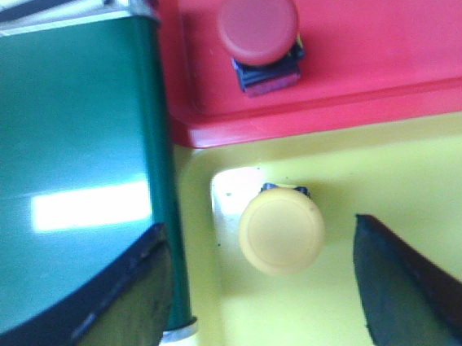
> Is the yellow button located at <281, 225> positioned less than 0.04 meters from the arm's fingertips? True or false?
False.
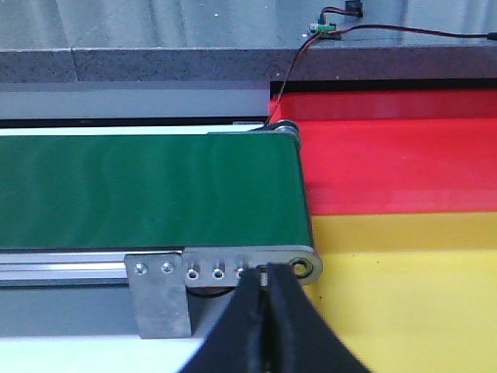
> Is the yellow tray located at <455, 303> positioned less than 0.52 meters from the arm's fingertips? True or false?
True.
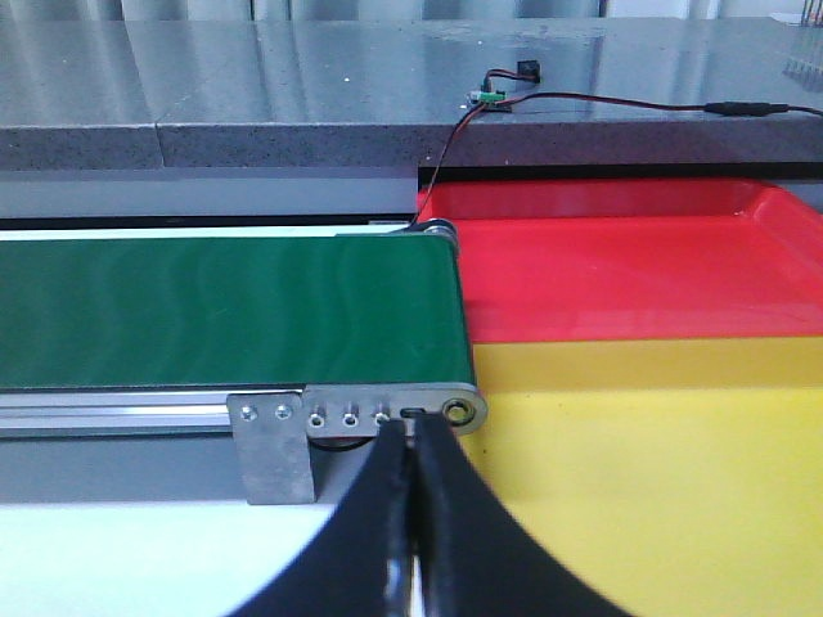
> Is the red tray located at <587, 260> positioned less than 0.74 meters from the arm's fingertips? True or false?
True.
